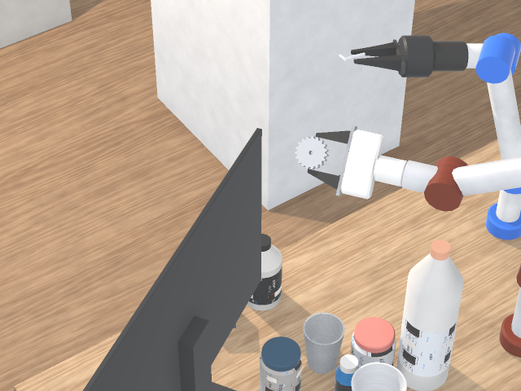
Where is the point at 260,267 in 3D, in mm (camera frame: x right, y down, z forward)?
(-1, 123, 2139)

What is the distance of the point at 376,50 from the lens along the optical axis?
2.240m

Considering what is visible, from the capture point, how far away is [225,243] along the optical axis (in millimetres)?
1920

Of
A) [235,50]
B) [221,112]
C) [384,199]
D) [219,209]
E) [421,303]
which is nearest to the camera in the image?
[219,209]

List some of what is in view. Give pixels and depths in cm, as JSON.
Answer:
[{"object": "jar", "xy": [280, 365], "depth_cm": 202.2}, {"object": "bottle", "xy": [345, 372], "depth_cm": 204.5}]

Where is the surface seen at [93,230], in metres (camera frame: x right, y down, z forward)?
(-0.448, 0.095, 3.361)

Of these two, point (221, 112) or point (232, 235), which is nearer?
point (232, 235)

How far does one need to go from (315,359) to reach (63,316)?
1.189 metres

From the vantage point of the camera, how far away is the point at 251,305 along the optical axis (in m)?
2.243

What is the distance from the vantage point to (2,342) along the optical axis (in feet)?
10.136

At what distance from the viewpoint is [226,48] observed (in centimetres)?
322.0

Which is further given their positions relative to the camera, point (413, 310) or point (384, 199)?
point (384, 199)

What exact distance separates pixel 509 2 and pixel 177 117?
1.204 m

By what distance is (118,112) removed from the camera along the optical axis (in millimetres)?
3707

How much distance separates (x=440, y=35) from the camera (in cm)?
397.6

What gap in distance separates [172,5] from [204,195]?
0.526 metres

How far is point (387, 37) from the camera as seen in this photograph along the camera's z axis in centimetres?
326.6

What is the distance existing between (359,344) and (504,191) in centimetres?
45.3
